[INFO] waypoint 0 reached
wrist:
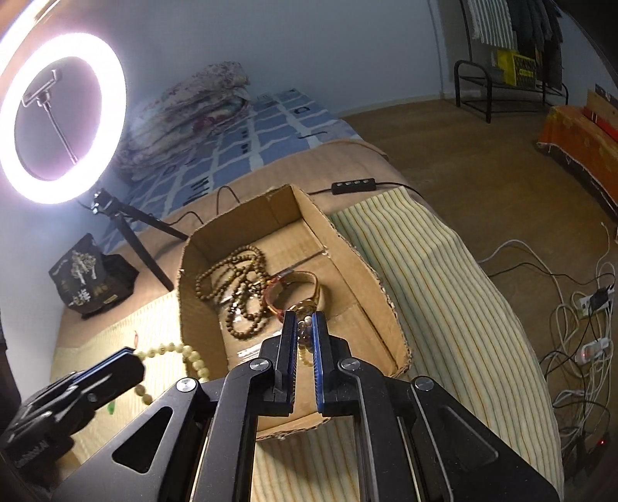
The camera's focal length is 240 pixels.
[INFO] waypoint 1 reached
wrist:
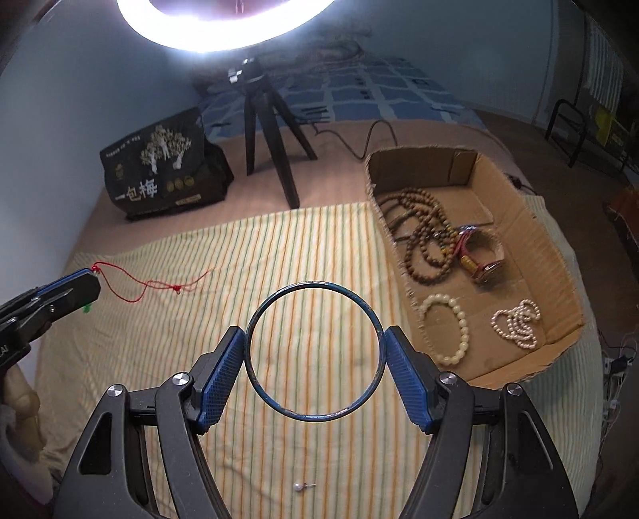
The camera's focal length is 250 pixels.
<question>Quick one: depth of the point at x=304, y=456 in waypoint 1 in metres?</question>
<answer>0.161 metres</answer>
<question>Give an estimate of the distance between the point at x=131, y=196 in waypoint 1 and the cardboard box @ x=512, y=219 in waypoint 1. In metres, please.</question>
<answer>0.560 metres</answer>
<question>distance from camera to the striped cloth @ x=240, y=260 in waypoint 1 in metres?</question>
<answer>0.279 metres</answer>
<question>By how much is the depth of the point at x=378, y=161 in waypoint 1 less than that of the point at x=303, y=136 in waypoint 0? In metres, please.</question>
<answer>0.321 metres</answer>
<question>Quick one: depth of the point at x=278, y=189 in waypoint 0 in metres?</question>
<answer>0.301 metres</answer>
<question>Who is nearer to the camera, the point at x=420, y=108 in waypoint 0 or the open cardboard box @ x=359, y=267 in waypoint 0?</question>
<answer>the open cardboard box @ x=359, y=267 in waypoint 0</answer>
